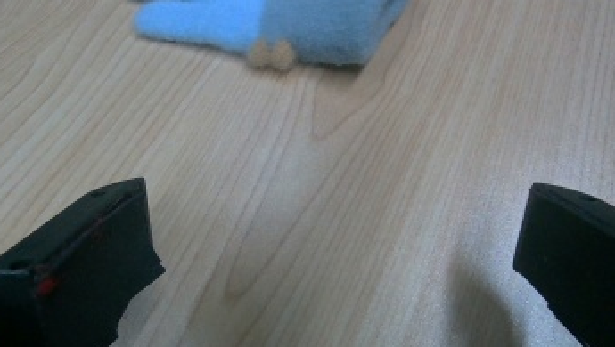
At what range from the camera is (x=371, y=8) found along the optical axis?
13.6 cm

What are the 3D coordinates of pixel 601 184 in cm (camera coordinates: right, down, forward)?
(8.8, 0.3, 11.8)

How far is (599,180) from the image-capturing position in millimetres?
118

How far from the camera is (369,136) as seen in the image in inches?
5.19

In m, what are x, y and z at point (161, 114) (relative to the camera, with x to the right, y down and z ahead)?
(-0.055, -0.022, 0.143)

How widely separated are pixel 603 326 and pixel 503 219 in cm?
4.8

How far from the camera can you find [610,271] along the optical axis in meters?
0.066

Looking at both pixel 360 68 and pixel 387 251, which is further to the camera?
pixel 360 68

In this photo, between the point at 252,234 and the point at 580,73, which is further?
the point at 580,73

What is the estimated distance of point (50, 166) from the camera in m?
0.135

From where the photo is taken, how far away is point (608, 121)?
12.9cm

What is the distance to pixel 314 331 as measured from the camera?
101 mm

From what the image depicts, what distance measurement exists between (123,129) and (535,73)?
15.1 centimetres

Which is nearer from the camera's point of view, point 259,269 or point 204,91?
point 259,269

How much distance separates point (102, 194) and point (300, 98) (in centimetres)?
8.1

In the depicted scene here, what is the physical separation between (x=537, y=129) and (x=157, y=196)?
0.127 metres

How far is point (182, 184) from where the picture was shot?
0.417ft

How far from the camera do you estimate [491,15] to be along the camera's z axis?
0.518 feet

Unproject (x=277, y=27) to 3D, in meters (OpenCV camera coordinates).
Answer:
(-0.012, -0.055, 0.147)

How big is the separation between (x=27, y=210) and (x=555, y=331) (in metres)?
0.161

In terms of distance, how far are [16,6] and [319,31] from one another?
15.7 centimetres
